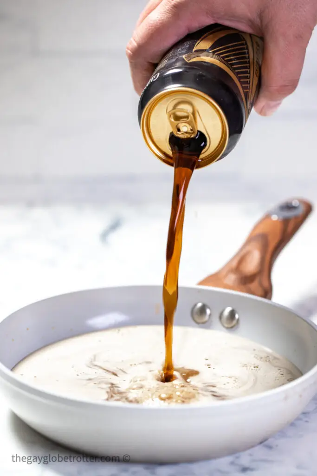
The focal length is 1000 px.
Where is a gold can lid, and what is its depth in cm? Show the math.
Position in the image: (203, 122)
Edges: (142, 115), (229, 133)
Apparent size = √((229 − 142)² + (133 − 115)²) = 89 px
Real size ≈ 5.6 cm
Distance = focal length × real size ÷ apparent size = 1000 × 5.6 ÷ 89 = 62.9 cm
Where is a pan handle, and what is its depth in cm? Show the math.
Position in the image: (262, 251)
Edges: (229, 289), (303, 200)
Apparent size = √((303 − 229)² + (289 − 200)²) = 116 px
Real size ≈ 9.6 cm
Distance = focal length × real size ÷ apparent size = 1000 × 9.6 ÷ 116 = 82.8 cm
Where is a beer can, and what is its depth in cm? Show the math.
Position in the image: (202, 92)
Edges: (155, 155), (248, 34)
Apparent size = √((248 − 155)² + (155 − 34)²) = 153 px
Real size ≈ 9.6 cm
Distance = focal length × real size ÷ apparent size = 1000 × 9.6 ÷ 153 = 62.7 cm
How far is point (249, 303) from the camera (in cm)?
71.5
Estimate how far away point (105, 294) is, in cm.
72.8
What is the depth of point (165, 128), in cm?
64.6
